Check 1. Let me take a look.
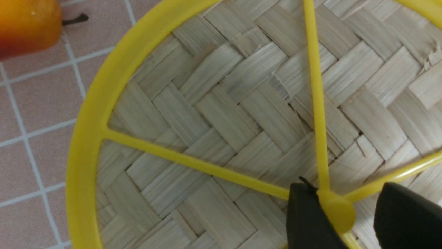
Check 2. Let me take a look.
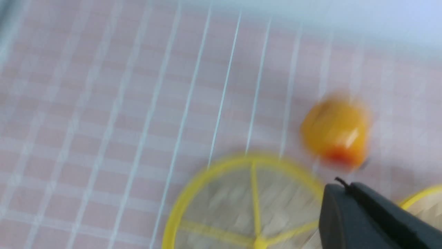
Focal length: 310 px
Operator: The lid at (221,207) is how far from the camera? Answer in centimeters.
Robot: 41.5
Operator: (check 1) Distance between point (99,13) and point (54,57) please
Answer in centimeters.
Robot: 4.5
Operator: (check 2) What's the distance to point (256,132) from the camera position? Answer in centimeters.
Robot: 48.4
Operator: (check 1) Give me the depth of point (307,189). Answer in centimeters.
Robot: 10.8
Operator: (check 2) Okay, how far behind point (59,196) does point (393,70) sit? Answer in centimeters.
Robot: 12.6
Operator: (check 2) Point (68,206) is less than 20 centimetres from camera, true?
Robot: No
